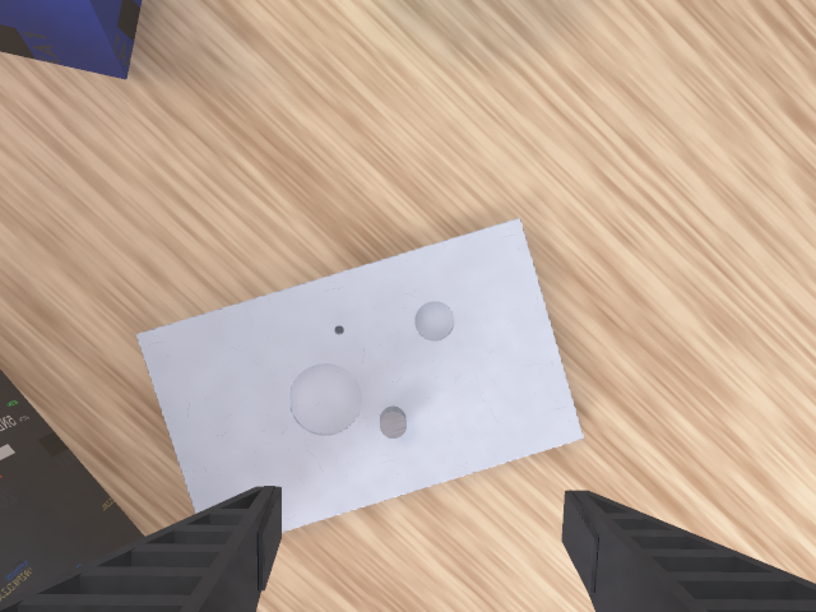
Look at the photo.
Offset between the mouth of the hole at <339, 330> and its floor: 0.6 centimetres
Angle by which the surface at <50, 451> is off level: 90°
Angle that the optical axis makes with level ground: 86°
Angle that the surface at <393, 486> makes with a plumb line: 90°
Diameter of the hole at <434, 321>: 1.9 centimetres
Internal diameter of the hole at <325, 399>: 3.4 centimetres
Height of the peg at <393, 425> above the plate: 1.2 centimetres
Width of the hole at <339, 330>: 0.4 centimetres
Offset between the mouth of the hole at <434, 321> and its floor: 0.5 centimetres
